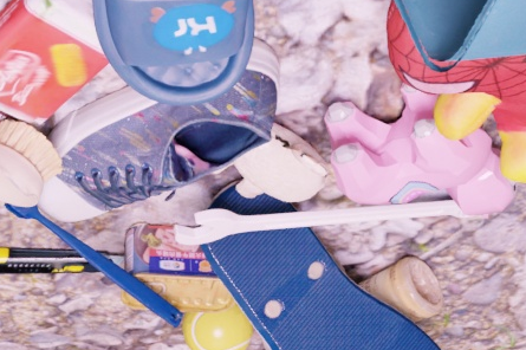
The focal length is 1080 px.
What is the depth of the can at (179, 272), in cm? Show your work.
Opposite edges: (130, 226), (227, 308)
Physical span parallel to the image plane ≈ 11.0 cm
Apparent span = √((227 − 130)² + (308 − 226)²) = 127 px
Depth = focal length × physical span / apparent span = 1080 × 11.0 / 127 = 93.5 cm
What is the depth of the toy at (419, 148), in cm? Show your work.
Opposite edges: (330, 164), (512, 182)
Physical span parallel to the image plane ≈ 13.8 cm
Apparent span = √((512 − 330)² + (182 − 164)²) = 183 px
Depth = focal length × physical span / apparent span = 1080 × 13.8 / 183 = 81.4 cm
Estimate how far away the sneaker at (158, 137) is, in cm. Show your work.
Opposite edges: (45, 186), (276, 103)
Physical span parallel to the image plane ≈ 18.1 cm
Apparent span = √((276 − 45)² + (186 − 103)²) = 245 px
Depth = focal length × physical span / apparent span = 1080 × 18.1 / 245 = 79.8 cm
